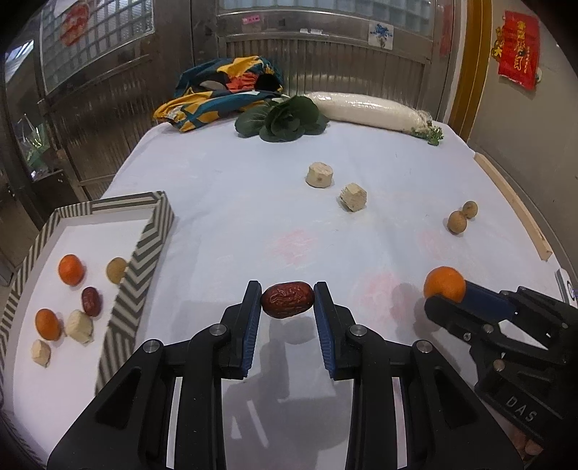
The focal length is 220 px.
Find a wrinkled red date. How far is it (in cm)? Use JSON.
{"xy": [287, 300], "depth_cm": 11.0}
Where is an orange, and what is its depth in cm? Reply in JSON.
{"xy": [444, 284], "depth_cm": 11.5}
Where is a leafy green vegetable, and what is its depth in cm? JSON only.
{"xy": [287, 119], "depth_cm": 37.0}
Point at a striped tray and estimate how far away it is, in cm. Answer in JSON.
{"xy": [143, 250], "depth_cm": 16.3}
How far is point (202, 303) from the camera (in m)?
0.16
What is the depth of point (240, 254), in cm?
19.8
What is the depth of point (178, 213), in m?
0.24
